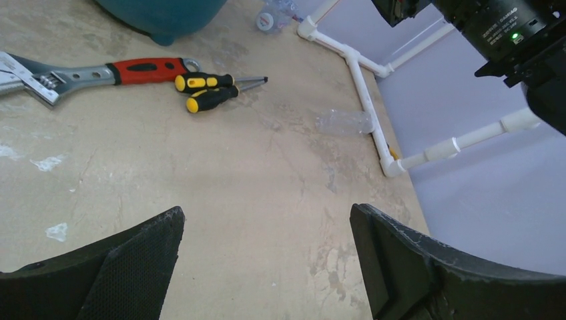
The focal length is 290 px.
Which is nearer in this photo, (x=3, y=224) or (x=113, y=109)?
(x=3, y=224)

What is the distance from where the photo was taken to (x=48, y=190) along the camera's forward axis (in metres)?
0.275

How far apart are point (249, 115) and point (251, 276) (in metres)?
0.257

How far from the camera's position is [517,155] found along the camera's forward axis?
26.37 inches

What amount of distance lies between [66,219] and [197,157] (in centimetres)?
16.3

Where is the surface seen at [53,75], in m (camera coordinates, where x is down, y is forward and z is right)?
(-0.093, 0.306, -0.250)

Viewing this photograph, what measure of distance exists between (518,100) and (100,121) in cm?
85.0

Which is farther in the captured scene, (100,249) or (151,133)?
(151,133)

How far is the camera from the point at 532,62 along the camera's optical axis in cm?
25.7

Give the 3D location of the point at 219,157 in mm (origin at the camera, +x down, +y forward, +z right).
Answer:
(-5, 417, -97)

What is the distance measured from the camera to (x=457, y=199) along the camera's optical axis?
2.489ft

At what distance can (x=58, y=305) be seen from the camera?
6.0 cm

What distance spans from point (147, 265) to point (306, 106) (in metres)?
0.537

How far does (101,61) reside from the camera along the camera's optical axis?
0.359 meters

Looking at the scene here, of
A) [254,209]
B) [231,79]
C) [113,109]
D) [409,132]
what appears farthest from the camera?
[409,132]

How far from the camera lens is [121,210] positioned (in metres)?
0.309

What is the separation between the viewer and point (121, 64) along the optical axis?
35.8cm
